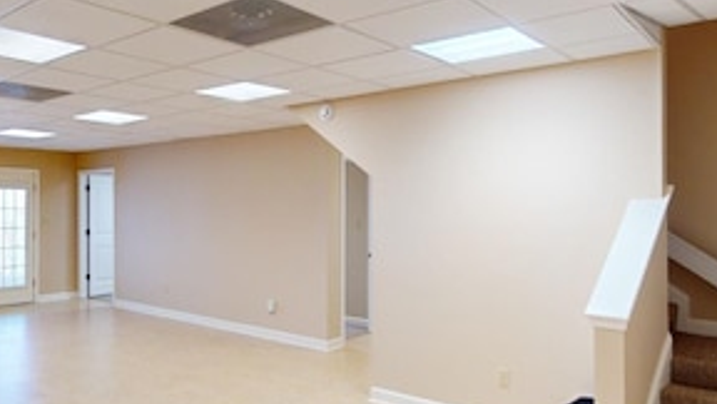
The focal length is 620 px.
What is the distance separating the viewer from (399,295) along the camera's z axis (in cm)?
491

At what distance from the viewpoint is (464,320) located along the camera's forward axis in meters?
4.63

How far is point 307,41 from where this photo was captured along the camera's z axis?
3.41 m

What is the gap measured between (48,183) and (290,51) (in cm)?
699

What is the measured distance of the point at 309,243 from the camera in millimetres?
6791

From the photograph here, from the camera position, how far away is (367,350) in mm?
6760

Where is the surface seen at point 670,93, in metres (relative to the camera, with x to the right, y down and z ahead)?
(2.11, -0.77, 5.00)

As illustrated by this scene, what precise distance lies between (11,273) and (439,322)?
689 centimetres

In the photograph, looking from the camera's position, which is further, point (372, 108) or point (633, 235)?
point (372, 108)

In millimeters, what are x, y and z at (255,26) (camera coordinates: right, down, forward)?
(-547, -882, 3083)

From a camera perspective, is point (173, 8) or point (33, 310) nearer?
point (173, 8)

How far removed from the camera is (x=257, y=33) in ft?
10.5

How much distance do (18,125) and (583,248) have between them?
5431mm

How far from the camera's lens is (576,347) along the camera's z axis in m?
4.23

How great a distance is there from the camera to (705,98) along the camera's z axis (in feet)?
16.0

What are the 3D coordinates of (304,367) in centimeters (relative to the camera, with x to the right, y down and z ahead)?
(-57, 158, 594)

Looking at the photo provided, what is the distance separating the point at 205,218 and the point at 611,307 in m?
5.37

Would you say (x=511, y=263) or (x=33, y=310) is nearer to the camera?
(x=511, y=263)

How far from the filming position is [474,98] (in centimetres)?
456

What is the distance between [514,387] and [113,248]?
6766 mm

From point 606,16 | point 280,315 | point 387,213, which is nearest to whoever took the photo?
point 606,16

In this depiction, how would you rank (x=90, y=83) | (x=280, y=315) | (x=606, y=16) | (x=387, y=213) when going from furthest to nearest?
(x=280, y=315) > (x=387, y=213) > (x=90, y=83) > (x=606, y=16)

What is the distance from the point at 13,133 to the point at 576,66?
591cm
